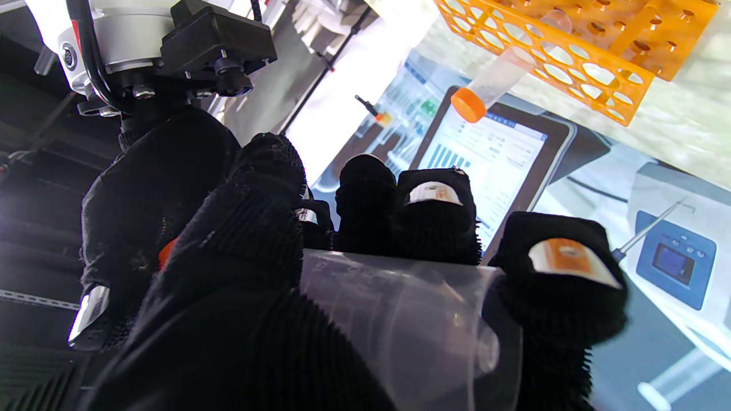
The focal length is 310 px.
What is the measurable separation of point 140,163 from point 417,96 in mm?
936

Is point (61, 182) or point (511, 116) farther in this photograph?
point (61, 182)

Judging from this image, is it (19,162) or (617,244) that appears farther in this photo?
(19,162)

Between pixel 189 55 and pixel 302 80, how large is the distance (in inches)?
60.25

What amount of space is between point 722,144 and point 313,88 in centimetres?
136.8

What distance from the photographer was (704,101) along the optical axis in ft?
0.840

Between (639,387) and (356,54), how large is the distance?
50.56 inches

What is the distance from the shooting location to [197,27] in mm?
134

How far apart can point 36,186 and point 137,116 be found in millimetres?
4273

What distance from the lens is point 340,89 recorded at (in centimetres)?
126.8

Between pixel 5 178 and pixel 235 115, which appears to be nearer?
pixel 235 115

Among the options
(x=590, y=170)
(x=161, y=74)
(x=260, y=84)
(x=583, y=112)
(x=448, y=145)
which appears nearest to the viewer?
(x=161, y=74)

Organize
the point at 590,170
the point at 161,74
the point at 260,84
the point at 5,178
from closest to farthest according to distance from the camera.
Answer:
the point at 161,74, the point at 590,170, the point at 260,84, the point at 5,178

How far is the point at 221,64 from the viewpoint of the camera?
14.5cm

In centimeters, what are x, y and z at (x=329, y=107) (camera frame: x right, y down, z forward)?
(-13.3, -40.2, 128.1)

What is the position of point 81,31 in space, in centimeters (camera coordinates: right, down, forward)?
(-12.1, -7.4, 13.2)

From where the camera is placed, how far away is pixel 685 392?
1.348 feet

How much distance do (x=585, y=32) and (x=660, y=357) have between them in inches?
18.58

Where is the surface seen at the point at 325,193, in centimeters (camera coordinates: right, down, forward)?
(-13.3, -4.1, 112.8)

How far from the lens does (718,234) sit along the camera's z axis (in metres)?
0.447

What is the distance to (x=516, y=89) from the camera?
573mm

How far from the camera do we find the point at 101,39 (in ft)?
0.468

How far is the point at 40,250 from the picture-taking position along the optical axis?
305.5 centimetres
